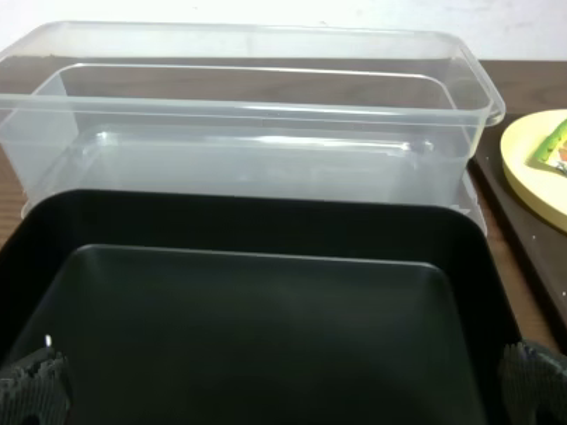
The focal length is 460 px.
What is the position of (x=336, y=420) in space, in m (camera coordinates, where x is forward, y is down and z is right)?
(0.217, 0.099, 0.025)

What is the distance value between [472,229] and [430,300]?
0.161 ft

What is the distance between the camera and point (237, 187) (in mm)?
289

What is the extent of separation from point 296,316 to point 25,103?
0.637 feet

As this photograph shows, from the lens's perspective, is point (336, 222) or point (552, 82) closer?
point (336, 222)

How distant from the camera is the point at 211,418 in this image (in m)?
0.217

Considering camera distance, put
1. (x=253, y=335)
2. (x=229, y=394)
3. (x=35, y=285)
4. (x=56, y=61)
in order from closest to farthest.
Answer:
(x=229, y=394) → (x=253, y=335) → (x=35, y=285) → (x=56, y=61)

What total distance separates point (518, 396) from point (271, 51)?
1.046ft

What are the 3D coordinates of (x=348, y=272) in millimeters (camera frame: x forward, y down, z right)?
(289, 38, 41)

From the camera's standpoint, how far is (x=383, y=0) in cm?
52.6

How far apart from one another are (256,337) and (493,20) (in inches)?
19.31

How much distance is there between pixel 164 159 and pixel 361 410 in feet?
0.580

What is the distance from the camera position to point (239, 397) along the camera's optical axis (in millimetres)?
225

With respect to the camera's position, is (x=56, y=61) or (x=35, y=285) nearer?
(x=35, y=285)

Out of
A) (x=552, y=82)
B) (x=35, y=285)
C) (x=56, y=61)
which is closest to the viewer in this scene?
(x=35, y=285)

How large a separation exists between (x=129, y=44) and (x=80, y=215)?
151mm

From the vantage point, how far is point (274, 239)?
0.296 metres

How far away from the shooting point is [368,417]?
0.714 feet

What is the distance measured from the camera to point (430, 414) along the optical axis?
21.9 centimetres

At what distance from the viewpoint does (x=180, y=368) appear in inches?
9.35

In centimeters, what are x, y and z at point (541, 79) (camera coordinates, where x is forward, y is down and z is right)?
(52.3, -15.4, 29.8)

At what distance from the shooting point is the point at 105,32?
356 mm

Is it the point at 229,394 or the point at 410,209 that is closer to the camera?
the point at 229,394
